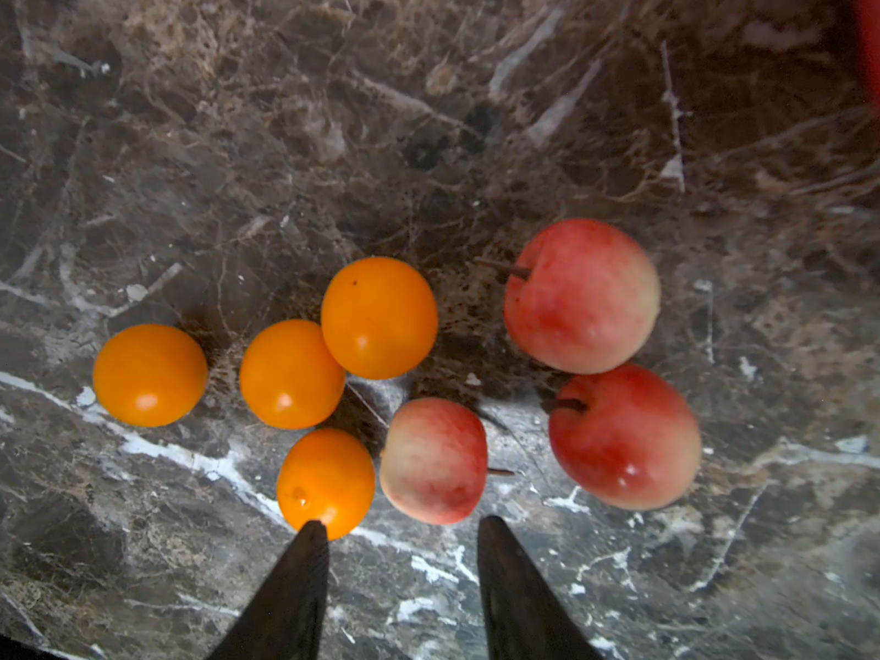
To slide the glossy pink-red fruit located at (626, 447) toward the centre of the photo, which side of it should I push, left or right? Format: JSON
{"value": "right"}

From the camera's view, would pushing the small glossy fruit located at (292, 379) on its right side make it slide toward the glossy pink-red fruit located at (626, 447)? Format: JSON
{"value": "no"}

Trimming the picture strip by strip from its top, does the small glossy fruit located at (292, 379) survive longer than the orange located at (325, 484)? Format: JSON
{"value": "no"}

